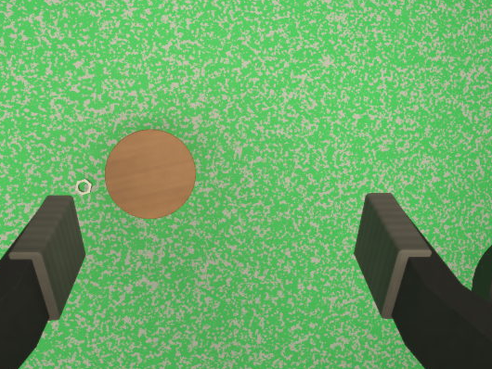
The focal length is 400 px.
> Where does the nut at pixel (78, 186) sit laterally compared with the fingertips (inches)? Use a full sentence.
Measured sideways from the fingers, the position of the nut at pixel (78, 186) is 3.7 in to the left.
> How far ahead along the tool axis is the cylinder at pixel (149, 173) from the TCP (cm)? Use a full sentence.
The forward offset of the cylinder at pixel (149, 173) from the gripper's fingertips along the approach axis is 8.5 cm.
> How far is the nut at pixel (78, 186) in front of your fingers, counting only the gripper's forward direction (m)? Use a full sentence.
The nut at pixel (78, 186) lies ahead of the gripper tips, along the gripper axis, by 0.137 m.
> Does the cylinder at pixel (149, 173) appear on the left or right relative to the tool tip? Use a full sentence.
In this image, the cylinder at pixel (149, 173) sits on the gripper's left.
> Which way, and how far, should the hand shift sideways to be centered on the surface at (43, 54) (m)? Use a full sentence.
The side offset from the fingertips to the surface at (43, 54) works out to 0.116 m to the left.
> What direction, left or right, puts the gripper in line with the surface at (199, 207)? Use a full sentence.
To center on the surface at (199, 207), the arm must translate left.
